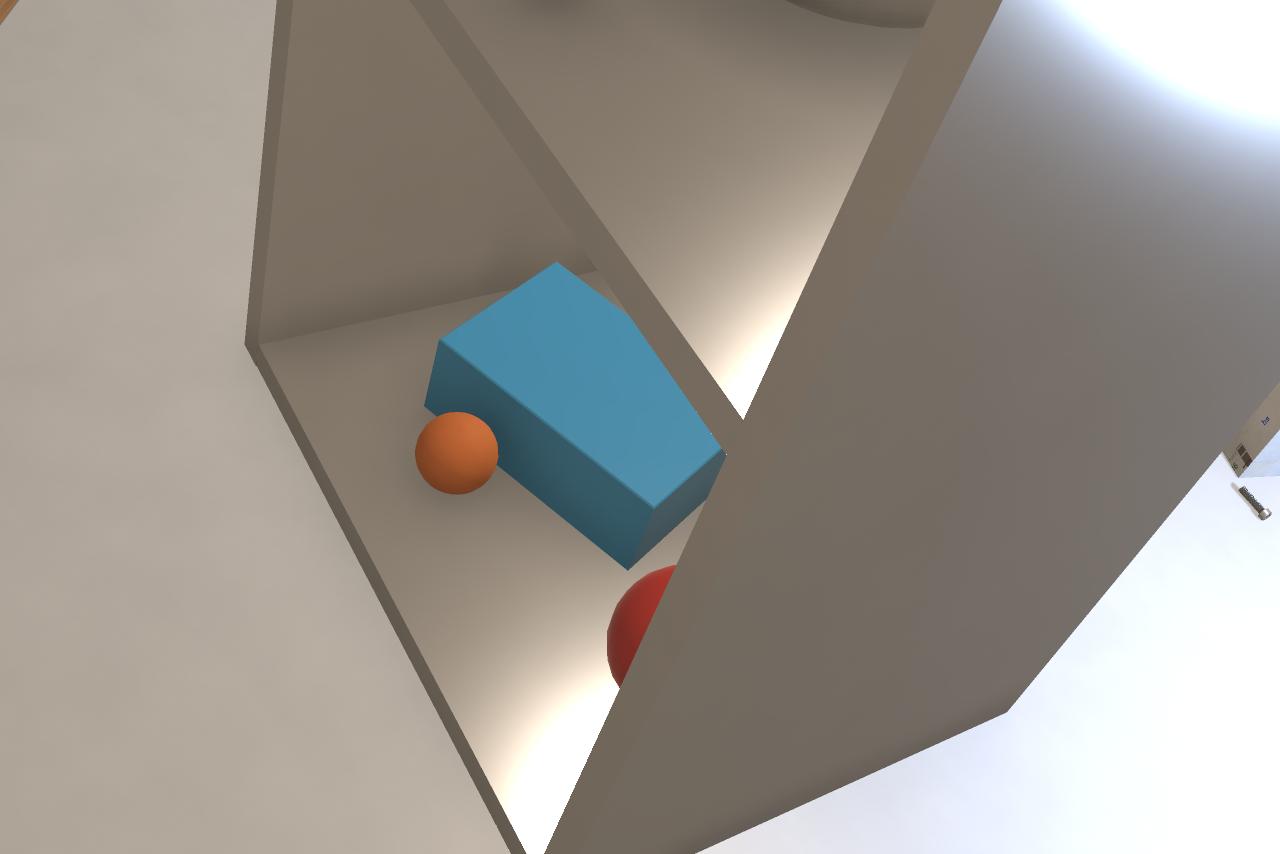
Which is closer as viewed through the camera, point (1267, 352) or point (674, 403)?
point (1267, 352)

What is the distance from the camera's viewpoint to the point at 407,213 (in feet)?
2.715

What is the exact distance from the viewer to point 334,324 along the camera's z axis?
0.866 m

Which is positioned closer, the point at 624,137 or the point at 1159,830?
the point at 624,137

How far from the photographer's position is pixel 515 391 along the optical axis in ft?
2.616

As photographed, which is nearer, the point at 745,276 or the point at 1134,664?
the point at 745,276

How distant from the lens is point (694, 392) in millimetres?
483

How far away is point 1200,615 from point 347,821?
51.5cm

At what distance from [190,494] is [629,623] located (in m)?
0.242

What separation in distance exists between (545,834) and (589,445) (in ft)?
0.639

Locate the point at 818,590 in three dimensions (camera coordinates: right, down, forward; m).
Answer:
(0.064, 0.058, 0.553)

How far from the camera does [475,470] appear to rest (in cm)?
78.8

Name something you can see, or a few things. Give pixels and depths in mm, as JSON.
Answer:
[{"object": "box", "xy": [580, 412], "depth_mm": 799}, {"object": "bolt", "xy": [1255, 504], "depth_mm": 985}]

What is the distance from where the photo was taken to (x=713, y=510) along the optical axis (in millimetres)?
489

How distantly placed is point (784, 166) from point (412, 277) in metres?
0.366

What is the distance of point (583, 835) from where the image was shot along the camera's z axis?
0.634m

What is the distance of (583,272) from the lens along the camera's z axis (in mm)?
948

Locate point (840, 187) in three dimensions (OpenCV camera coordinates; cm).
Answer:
(7.1, -8.5, 55.1)
